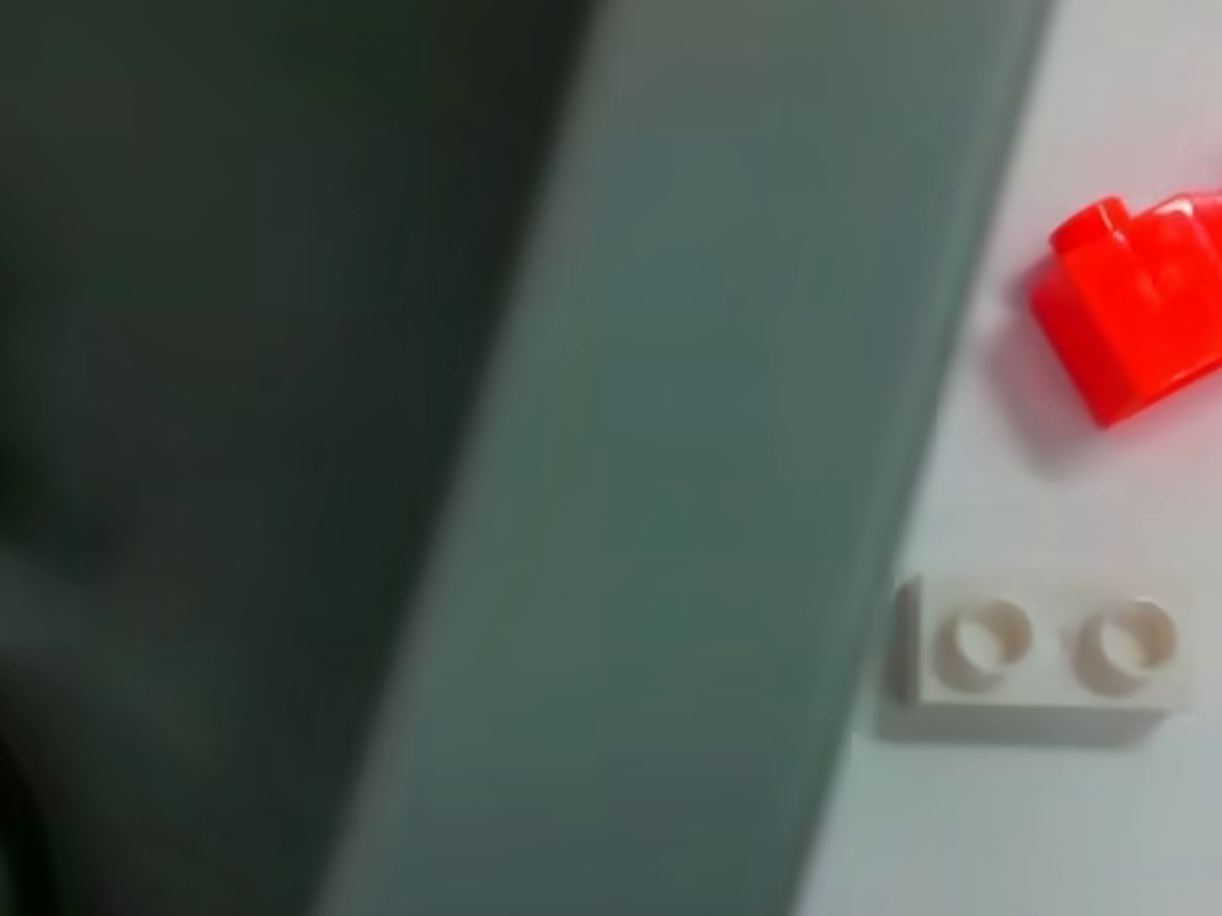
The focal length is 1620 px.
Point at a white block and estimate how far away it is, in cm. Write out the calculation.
Pixel: (989, 643)
Opposite edges: (900, 637), (1190, 647)
Span in the image = √((1190 − 900)² + (647 − 637)²) = 290 px
Real span ≈ 3.2 cm
Distance from the camera = focal length × real span / span in the image = 1620 × 3.2 / 290 = 17.9 cm
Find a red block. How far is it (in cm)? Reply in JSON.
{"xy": [1156, 296], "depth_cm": 18.7}
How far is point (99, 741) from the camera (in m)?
0.19
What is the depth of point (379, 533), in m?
0.20
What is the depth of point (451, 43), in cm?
20.2
